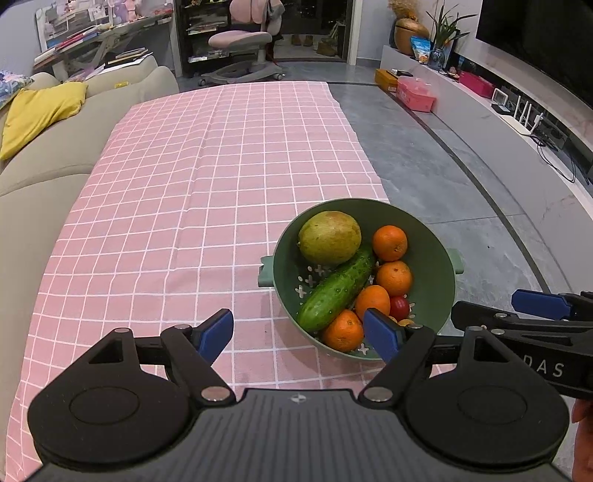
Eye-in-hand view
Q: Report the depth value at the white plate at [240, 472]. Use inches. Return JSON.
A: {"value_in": null}
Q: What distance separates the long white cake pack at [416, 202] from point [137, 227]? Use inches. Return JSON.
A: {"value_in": null}
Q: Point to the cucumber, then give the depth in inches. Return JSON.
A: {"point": [335, 287], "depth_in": 11.5}
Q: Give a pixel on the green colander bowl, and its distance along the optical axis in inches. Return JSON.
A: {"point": [440, 252], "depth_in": 11.9}
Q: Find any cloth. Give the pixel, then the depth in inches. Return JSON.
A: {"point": [185, 222], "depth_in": 17.0}
